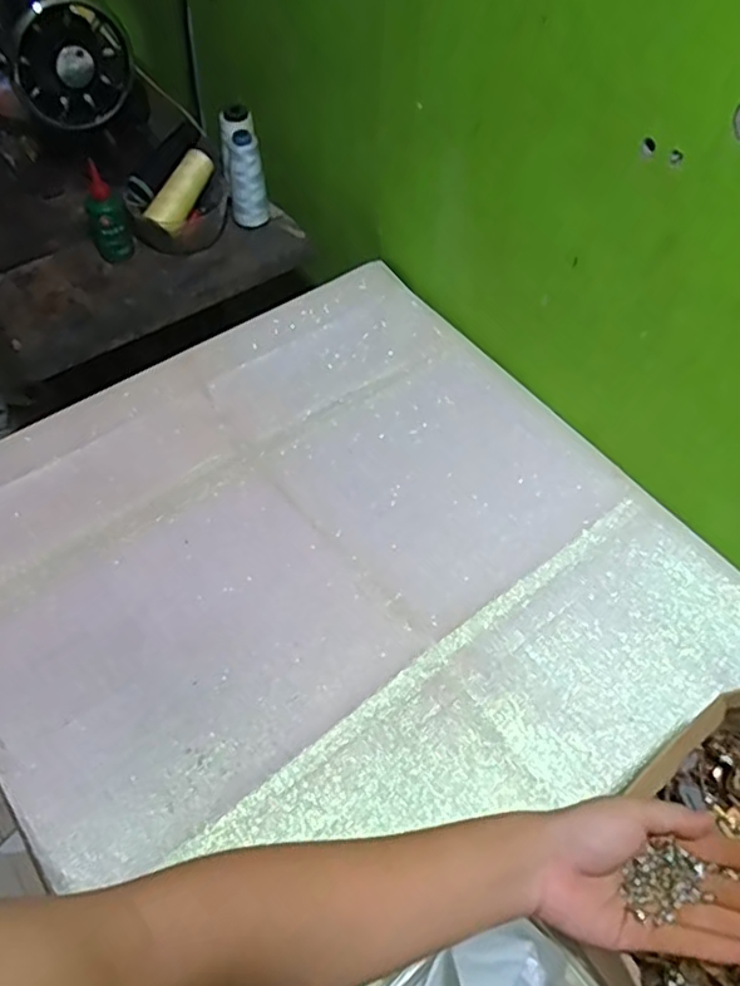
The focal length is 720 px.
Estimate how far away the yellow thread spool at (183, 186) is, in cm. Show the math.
Endpoints: (208, 155), (157, 226)
Physical size ≈ 10.6 cm
Size in pixels = √((208 - 157)² + (226 - 155)²) = 87 px
Depth = focal length × physical size / size in pixels = 720 × 10.6 / 87 = 87.7 cm
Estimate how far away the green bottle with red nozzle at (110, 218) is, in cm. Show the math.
Endpoints: (91, 159), (119, 263)
Physical size ≈ 12.4 cm
Size in pixels = √((119 - 91)² + (263 - 159)²) = 108 px
Depth = focal length × physical size / size in pixels = 720 × 12.4 / 108 = 82.7 cm
